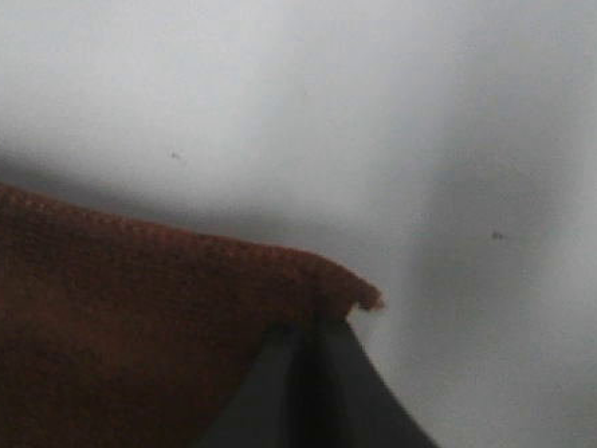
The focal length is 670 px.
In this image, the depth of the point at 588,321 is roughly 171 mm.
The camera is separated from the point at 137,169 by 156 mm.
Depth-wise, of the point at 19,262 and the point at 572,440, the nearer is the point at 19,262.
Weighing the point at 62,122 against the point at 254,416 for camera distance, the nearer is the point at 254,416.
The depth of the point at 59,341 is 145 mm.
